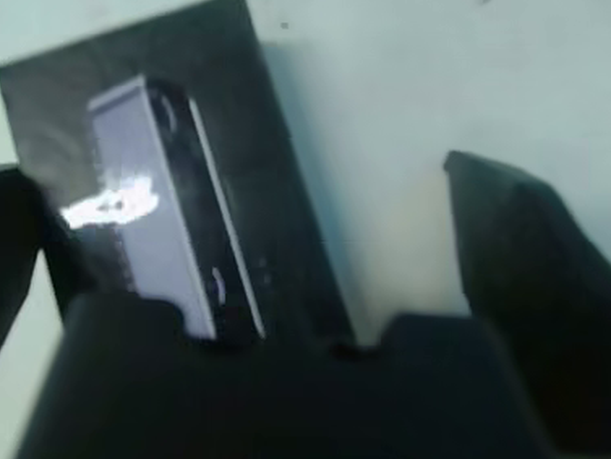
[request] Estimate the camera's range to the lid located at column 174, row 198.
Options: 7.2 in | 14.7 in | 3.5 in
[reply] 3.5 in
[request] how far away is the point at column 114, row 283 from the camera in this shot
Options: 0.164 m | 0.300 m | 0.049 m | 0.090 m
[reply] 0.090 m
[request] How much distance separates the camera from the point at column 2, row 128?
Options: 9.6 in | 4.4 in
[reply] 4.4 in
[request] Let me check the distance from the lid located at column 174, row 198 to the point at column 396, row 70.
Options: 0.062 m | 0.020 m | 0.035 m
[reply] 0.062 m
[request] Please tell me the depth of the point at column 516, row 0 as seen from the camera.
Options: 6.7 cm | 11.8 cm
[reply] 11.8 cm
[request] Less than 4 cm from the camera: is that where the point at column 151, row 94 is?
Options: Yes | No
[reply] No
